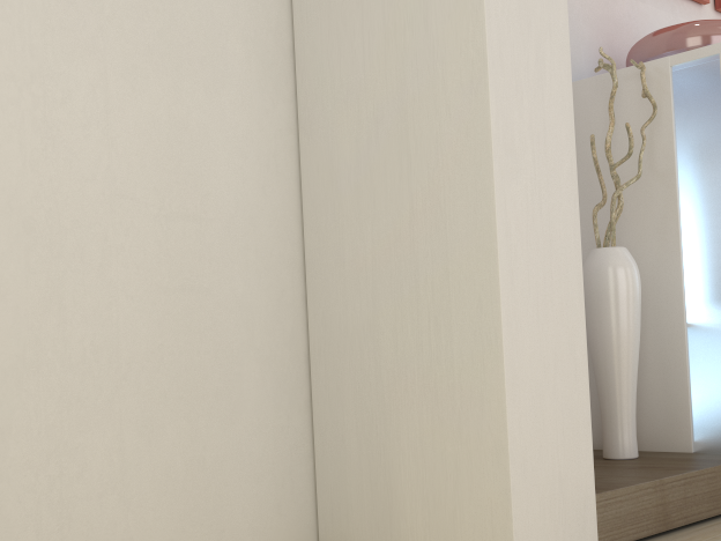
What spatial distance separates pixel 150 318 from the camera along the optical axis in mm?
2626

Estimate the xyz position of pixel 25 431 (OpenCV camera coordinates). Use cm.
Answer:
(-77, 37, 237)

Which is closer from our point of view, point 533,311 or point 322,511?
point 533,311

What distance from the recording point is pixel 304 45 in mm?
3005

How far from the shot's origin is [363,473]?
9.14ft

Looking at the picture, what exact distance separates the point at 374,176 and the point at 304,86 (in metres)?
0.41

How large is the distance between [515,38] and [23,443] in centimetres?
153

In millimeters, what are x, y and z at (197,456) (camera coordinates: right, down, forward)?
(-428, 486, 2677)

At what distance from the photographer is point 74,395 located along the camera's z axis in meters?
2.46

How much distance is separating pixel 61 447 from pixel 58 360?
21cm

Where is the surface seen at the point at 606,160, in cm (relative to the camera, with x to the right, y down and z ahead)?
(91, -41, 380)

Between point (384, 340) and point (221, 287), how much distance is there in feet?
1.52

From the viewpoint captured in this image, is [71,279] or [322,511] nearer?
[71,279]

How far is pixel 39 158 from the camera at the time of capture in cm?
247

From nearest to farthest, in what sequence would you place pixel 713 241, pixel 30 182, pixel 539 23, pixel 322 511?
pixel 30 182 < pixel 539 23 < pixel 322 511 < pixel 713 241

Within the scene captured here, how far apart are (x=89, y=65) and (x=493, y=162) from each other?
102 cm

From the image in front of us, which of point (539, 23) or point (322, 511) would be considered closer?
point (539, 23)

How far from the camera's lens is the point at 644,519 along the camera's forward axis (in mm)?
2797

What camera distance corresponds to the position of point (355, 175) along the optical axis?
9.30ft

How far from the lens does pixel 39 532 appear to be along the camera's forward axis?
93.1 inches

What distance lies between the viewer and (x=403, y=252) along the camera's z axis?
2692mm

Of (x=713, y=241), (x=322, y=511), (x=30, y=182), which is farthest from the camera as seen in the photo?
(x=713, y=241)

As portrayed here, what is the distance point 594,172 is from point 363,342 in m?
1.46
